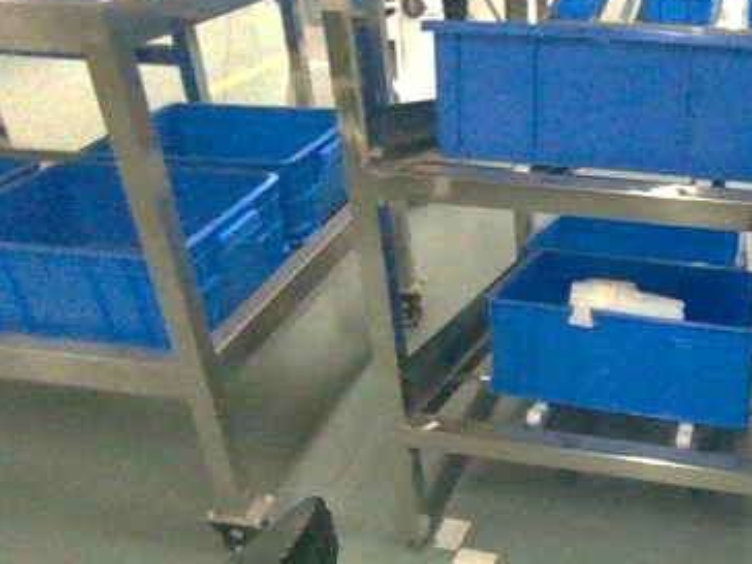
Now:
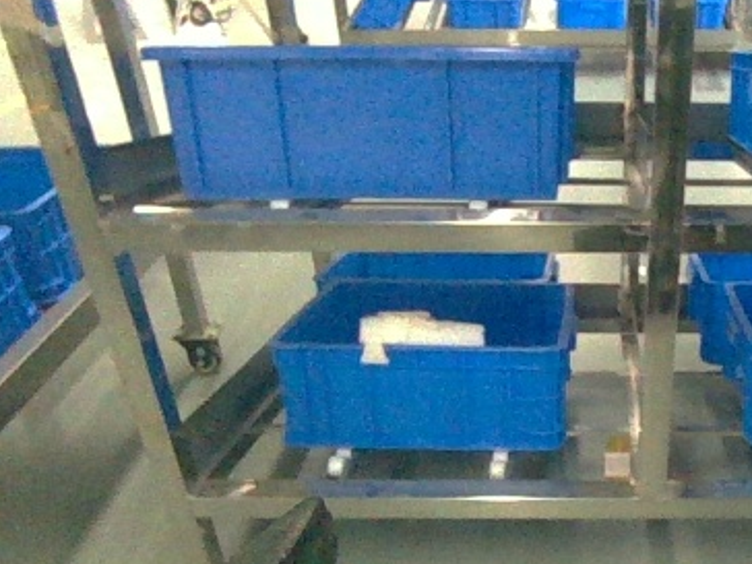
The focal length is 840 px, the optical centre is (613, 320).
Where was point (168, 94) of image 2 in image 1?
[438, 62]
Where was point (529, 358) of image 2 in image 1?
[726, 337]
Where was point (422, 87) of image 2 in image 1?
[666, 69]
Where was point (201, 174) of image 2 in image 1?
[457, 136]
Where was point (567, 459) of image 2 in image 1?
[745, 440]
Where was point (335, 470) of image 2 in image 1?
[533, 420]
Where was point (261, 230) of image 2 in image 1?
[508, 189]
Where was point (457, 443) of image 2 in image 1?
[647, 409]
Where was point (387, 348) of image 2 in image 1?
[594, 312]
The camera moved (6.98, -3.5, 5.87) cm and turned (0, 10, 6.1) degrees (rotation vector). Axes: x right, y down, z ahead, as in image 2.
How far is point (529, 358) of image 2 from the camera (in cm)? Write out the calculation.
In image 1: (726, 337)
Lens distortion: small
Without the rotation = (726, 337) rotated by (0, -10, -6.1) degrees = (580, 333)
Disparity in x = 580 - 529 = 51 px
Pixels from centre = 580 - 613 = -33 px
Depth = (focal length × move right - pixels from centre × move ahead) / disparity = (840 × 6.98 - (-33) × 5.87) / 51 = (5863.2 - (-193.71)) / 51 = 6056.91 / 51 = 118.8 cm
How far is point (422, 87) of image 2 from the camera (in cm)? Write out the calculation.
In image 1: (666, 69)
Lens distortion: small
Without the rotation = (666, 69) rotated by (0, -10, -6.1) degrees = (492, 71)
Disparity in x = 492 - 422 = 70 px
Pixels from centre = 492 - 613 = -121 px
Depth = (focal length × move right - pixels from centre × move ahead) / disparity = (840 × 6.98 - (-121) × 5.87) / 70 = (5863.2 - (-710.27)) / 70 = 6573.47 / 70 = 93.9 cm
